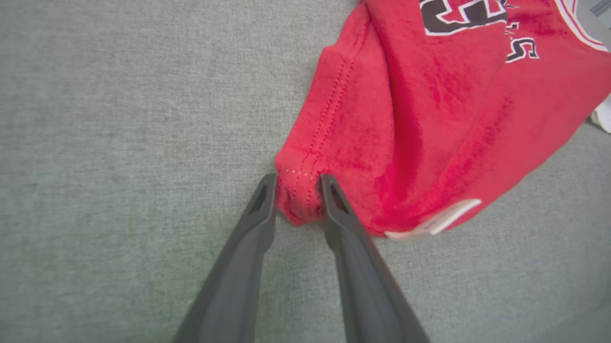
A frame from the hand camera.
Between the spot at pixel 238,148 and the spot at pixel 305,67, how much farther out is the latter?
The front-to-back separation from the spot at pixel 238,148 back to the spot at pixel 305,67 is 25mm.
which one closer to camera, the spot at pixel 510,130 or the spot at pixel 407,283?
Comparing the spot at pixel 510,130 and the spot at pixel 407,283, the smaller distance from the camera belongs to the spot at pixel 407,283.
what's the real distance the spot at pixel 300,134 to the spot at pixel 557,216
A string stretched from the spot at pixel 300,134 to the spot at pixel 557,216 would measure 194mm.
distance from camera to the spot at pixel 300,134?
The spot at pixel 300,134 lies at roughly 119mm from the camera.
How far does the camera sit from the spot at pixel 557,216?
The distance from the camera to the spot at pixel 557,216 is 157mm.
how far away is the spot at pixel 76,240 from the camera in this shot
The z-distance from the camera to the spot at pixel 76,240 is 87mm.
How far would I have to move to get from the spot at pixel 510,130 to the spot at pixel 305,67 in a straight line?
Straight-line distance, the spot at pixel 510,130 to the spot at pixel 305,67: 135mm.
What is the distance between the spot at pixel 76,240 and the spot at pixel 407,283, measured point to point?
The distance of the spot at pixel 76,240 from the spot at pixel 407,283 is about 150mm.
